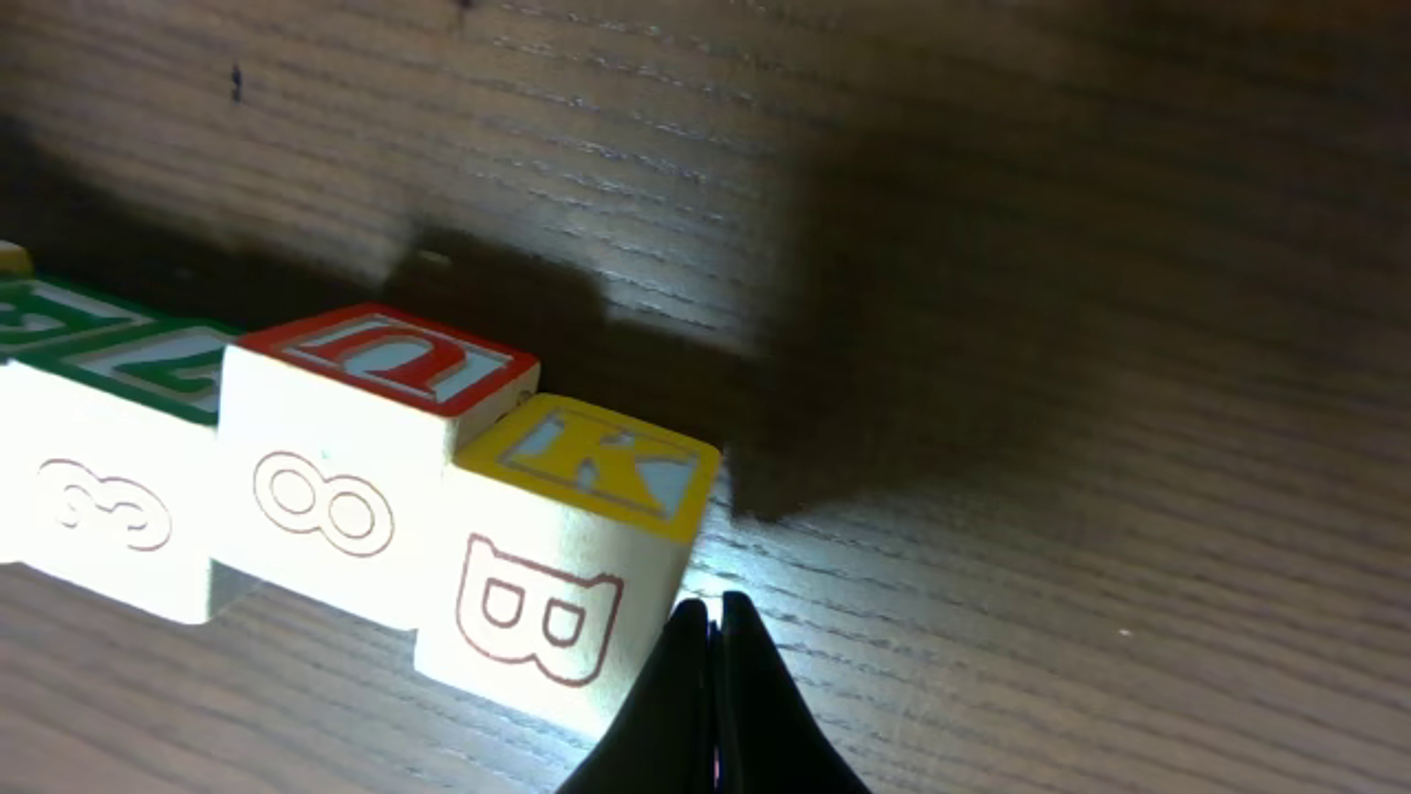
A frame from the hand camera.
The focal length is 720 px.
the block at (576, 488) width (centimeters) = 2.7
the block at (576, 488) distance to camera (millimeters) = 81
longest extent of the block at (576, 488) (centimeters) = 3.9
